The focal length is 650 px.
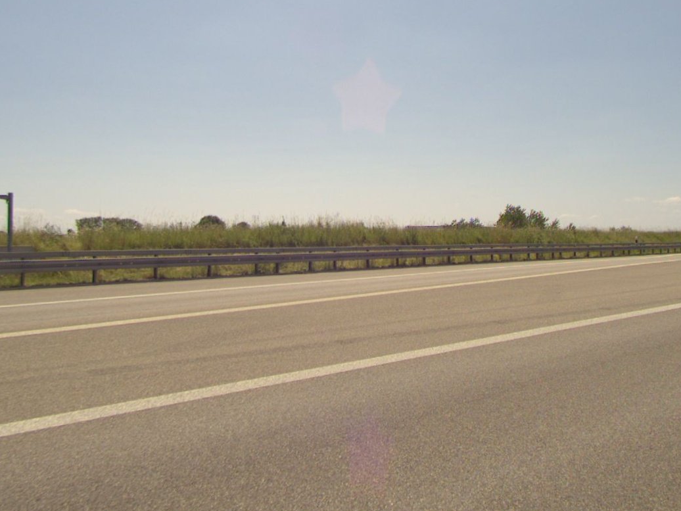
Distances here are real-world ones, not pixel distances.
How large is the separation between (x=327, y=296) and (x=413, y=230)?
21755mm

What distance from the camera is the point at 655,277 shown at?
747 inches

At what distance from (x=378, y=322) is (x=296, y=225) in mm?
19155

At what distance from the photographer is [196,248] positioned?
20.9 metres

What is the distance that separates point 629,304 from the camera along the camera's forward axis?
41.6 feet

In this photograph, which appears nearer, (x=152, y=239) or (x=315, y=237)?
(x=152, y=239)

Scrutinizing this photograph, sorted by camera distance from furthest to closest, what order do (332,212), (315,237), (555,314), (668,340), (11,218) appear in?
(332,212)
(315,237)
(11,218)
(555,314)
(668,340)

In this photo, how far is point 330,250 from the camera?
25070 millimetres

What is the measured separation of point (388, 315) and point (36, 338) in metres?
5.20

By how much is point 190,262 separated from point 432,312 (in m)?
11.3

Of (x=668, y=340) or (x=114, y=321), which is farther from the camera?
(x=114, y=321)

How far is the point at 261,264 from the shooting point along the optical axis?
25.2 meters

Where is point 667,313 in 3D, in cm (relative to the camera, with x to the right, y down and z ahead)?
(553, 93, 1132)

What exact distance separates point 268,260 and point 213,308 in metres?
11.5

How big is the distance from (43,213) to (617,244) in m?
37.9

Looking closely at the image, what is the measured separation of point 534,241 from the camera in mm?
37450

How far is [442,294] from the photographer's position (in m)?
14.0

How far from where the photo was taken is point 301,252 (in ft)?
78.6

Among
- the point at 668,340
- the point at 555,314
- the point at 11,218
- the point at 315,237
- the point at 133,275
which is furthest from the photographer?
the point at 315,237

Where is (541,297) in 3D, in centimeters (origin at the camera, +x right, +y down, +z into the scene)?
(412, 83, 1359)

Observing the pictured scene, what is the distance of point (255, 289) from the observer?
50.0 feet

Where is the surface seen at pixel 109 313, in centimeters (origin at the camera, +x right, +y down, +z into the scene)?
(-375, 90, 1052)

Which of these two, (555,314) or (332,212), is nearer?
(555,314)
